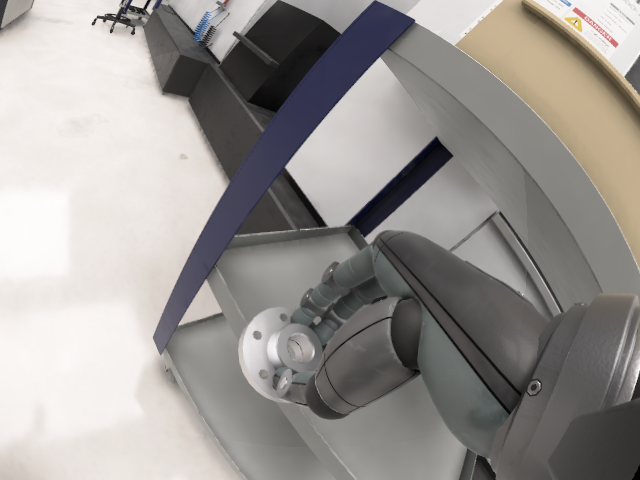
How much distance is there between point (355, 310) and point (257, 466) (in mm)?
552

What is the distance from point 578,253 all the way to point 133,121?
5.463 feet

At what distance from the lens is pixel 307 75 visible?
8.13 inches

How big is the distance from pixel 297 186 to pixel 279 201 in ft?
0.442

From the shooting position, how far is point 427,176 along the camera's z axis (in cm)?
56.2

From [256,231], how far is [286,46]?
39.91 inches

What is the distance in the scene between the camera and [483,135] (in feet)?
0.523

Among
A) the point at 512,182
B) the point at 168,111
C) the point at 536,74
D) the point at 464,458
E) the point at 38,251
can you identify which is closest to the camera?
the point at 536,74

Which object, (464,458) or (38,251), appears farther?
(38,251)

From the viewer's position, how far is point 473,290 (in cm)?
6.9

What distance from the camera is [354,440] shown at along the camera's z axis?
0.964 ft

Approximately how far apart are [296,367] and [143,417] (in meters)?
0.623

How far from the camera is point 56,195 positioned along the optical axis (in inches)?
23.24

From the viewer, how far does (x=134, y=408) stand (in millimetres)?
453

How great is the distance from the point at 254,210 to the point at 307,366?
0.800 metres

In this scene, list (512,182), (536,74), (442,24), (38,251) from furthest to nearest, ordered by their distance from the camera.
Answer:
(442,24)
(38,251)
(512,182)
(536,74)

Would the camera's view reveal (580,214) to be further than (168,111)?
No

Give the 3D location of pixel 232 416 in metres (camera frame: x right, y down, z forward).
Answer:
(-0.205, 0.414, 0.500)

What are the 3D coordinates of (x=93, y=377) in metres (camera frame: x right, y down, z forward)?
(-0.568, 0.345, 0.424)

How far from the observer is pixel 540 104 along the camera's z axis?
0.131 m

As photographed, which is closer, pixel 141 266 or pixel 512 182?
pixel 512 182

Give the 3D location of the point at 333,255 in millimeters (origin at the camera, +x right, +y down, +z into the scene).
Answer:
(29, 34, 575)

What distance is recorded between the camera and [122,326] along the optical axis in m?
0.568
